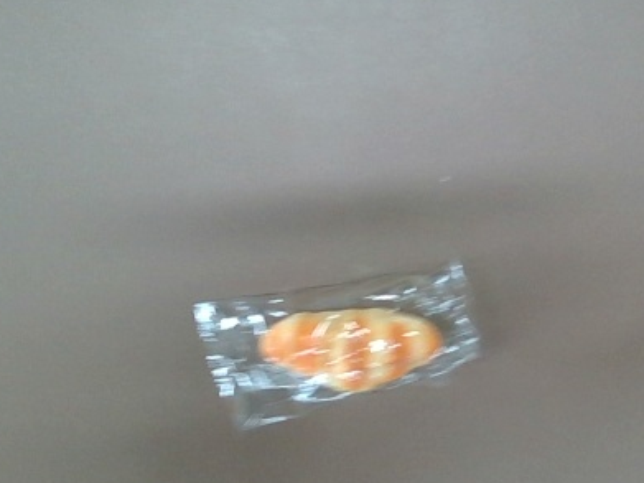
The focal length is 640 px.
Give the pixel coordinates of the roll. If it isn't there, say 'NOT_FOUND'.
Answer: (345,345)
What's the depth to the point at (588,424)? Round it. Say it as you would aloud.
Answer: fifty-one centimetres
